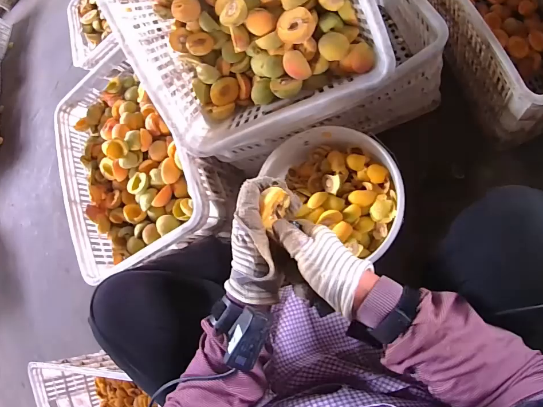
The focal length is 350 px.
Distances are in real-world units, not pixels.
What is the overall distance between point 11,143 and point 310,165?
5.306 ft

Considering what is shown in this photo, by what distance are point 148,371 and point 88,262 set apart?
0.40 metres

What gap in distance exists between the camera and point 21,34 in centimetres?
165.8

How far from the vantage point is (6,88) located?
1.60 metres

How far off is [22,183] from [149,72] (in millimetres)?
1243

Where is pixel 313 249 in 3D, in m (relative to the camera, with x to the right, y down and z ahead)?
(0.042, 0.046, 0.349)

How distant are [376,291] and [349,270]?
0.113 ft

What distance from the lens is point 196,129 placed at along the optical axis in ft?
1.90

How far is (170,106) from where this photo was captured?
523mm

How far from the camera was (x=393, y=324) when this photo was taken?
1.022ft

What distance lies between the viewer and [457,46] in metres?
0.61

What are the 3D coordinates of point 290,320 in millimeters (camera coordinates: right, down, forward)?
(30, 173, 500)

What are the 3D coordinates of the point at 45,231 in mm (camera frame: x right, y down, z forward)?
(-888, 135, 1187)

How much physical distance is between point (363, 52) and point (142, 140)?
0.49m

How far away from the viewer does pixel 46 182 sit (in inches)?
48.32

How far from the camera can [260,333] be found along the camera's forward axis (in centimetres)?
34.2

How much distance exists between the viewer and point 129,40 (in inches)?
18.34
